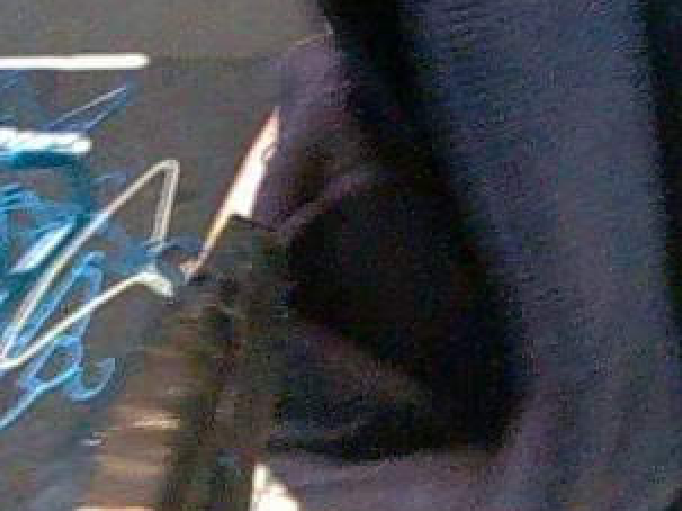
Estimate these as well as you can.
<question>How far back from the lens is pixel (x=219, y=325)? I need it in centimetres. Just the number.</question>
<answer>8.6</answer>
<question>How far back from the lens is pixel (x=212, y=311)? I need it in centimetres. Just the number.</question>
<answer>8.7</answer>
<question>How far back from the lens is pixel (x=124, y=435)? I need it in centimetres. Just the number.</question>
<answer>7.5</answer>
